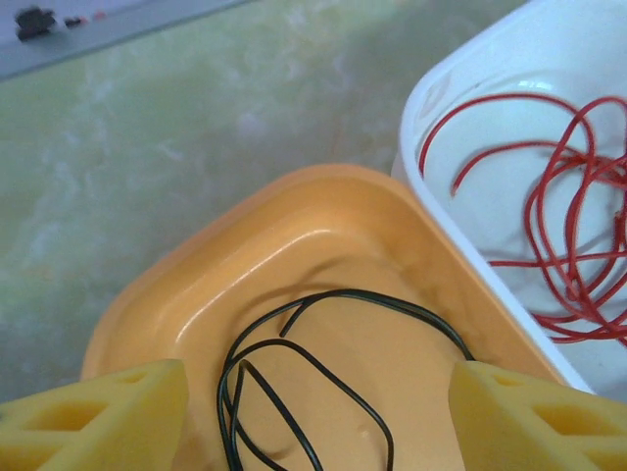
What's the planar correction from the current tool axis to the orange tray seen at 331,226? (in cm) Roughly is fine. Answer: right 1cm, then down 3cm
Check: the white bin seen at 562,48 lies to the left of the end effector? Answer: no
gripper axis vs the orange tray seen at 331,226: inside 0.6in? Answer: no
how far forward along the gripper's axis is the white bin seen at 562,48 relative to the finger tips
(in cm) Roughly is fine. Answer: around 18cm
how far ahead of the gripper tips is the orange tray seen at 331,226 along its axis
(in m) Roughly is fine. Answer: around 0.12m
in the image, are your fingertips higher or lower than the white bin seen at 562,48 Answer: lower
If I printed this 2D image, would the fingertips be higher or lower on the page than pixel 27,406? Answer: higher
